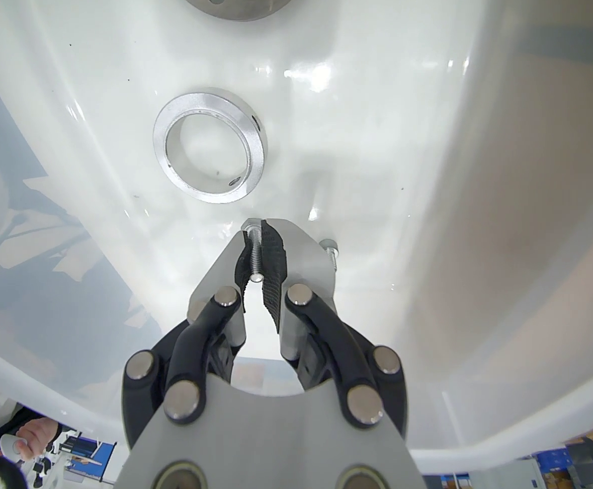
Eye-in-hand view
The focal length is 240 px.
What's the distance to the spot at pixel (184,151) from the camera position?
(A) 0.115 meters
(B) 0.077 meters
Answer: (A)
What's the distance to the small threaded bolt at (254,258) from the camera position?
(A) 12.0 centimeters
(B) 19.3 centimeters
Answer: (A)
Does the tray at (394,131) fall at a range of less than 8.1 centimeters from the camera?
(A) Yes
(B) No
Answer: (B)
